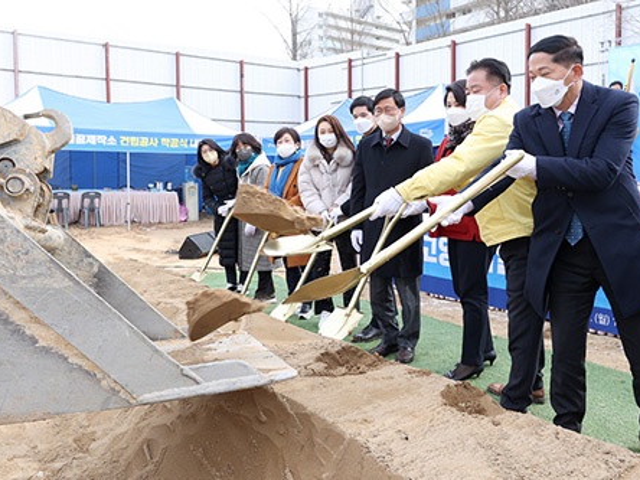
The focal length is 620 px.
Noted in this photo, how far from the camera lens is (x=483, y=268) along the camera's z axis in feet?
11.1

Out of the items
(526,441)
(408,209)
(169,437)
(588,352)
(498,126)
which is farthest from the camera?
(588,352)

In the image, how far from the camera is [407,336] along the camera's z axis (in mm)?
3623

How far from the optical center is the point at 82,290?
59.3 inches

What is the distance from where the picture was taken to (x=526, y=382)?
8.37 feet

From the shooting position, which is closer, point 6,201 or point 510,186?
point 6,201

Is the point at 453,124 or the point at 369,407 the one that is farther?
the point at 453,124

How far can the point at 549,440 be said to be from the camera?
1771 millimetres

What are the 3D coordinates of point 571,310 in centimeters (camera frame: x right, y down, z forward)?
(95, 27, 236)

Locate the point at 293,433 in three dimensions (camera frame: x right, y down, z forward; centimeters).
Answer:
(-9, 63, 202)

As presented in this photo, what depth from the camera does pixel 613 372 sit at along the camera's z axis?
3.71m

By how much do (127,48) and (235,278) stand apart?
14.0 m

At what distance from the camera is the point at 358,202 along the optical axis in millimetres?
3915

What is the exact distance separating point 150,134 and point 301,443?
1053cm

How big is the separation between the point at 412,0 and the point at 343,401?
24443 millimetres

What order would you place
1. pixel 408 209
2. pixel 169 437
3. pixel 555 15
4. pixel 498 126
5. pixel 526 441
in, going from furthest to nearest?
pixel 555 15
pixel 408 209
pixel 498 126
pixel 169 437
pixel 526 441

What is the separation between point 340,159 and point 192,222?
11.5 meters

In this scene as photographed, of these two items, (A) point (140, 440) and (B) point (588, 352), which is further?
(B) point (588, 352)

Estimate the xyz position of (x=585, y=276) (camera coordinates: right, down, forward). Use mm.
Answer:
(985, 134, 2322)

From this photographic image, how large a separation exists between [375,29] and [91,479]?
1306 inches

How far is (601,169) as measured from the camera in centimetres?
215

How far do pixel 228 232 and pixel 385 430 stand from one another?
4.11 metres

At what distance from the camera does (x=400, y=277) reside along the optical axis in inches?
141
